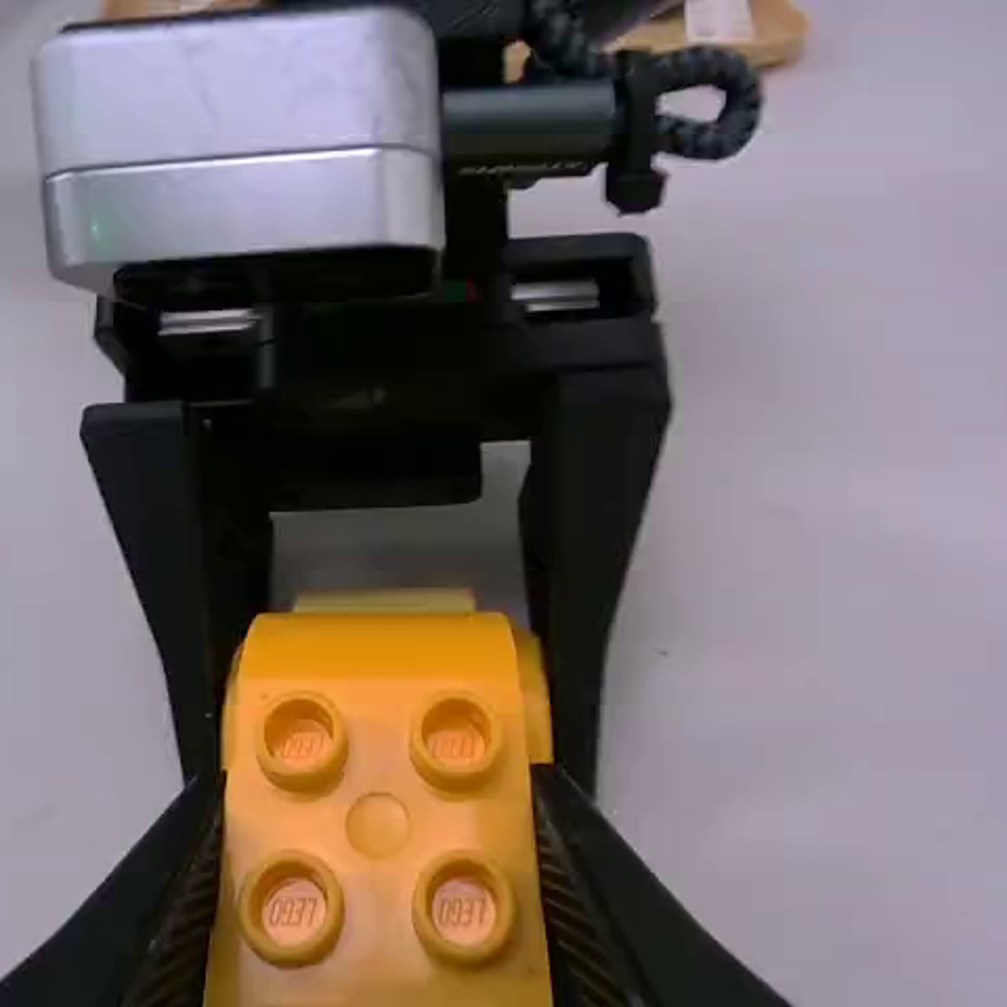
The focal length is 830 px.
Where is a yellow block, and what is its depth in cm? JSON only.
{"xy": [378, 886], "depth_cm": 8.1}
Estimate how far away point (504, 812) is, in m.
0.09
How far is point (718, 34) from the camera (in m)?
0.41
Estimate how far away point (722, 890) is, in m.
0.14
